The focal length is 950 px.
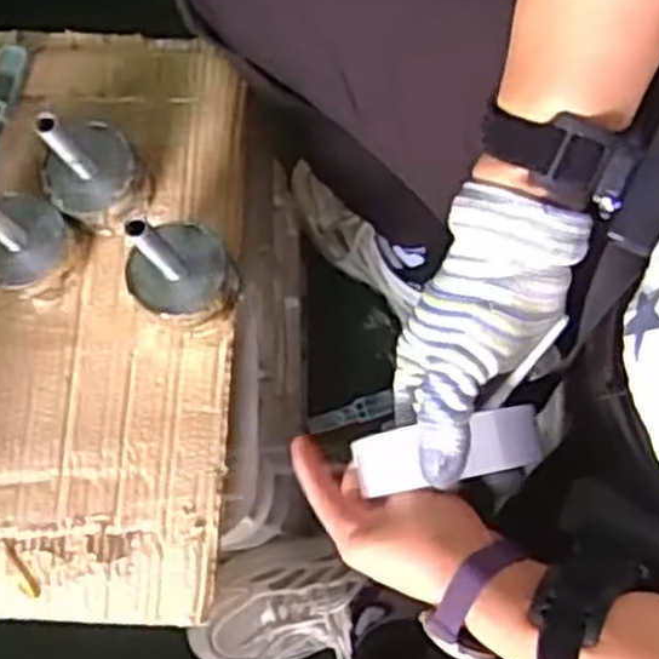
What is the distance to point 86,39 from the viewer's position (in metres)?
0.705

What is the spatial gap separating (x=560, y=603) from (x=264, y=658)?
1.376ft

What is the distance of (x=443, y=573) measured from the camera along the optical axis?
0.478 m

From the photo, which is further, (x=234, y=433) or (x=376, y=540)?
(x=234, y=433)

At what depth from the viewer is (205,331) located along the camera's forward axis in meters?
0.627

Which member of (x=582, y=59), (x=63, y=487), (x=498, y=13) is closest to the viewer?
(x=582, y=59)

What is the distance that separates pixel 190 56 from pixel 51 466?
303mm

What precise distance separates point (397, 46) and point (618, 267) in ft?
0.626

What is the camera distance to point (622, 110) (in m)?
0.448

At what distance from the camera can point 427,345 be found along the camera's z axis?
474mm

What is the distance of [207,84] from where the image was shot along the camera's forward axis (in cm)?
68.9

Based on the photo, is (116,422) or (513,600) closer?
(513,600)

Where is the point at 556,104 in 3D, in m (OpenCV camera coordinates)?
(0.108, -0.107, 0.449)

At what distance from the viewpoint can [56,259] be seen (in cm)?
61.8

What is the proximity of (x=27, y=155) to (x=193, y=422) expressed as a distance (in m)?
0.226

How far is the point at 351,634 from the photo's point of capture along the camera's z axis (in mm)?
738

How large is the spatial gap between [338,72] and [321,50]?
0.053 feet

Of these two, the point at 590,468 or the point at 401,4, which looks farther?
the point at 401,4

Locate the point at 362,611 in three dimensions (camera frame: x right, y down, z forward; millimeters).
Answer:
(26, 218, 724)

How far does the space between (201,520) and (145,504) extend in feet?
0.123

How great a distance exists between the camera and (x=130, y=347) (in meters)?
0.637

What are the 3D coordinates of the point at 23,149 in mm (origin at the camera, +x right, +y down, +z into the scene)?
(-211, -124, 679)

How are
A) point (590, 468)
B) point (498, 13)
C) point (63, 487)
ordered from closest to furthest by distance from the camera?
point (590, 468) → point (498, 13) → point (63, 487)
